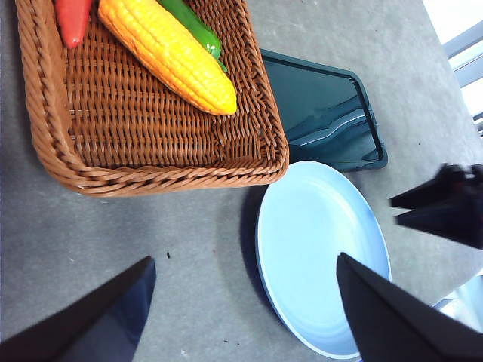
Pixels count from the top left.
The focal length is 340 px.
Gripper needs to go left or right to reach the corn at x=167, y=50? left
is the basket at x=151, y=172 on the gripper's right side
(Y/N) N
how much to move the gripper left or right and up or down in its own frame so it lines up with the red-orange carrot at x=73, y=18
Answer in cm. left 13.2 cm / up 9.5 cm
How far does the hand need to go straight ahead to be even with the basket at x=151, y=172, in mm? 103 mm
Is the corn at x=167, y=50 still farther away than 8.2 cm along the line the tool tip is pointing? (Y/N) Y
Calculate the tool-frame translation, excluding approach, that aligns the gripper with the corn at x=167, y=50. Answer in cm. left 6.6 cm / up 7.3 cm
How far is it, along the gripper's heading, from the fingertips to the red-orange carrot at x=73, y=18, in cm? 18.1 cm
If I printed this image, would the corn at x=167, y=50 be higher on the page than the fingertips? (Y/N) Y
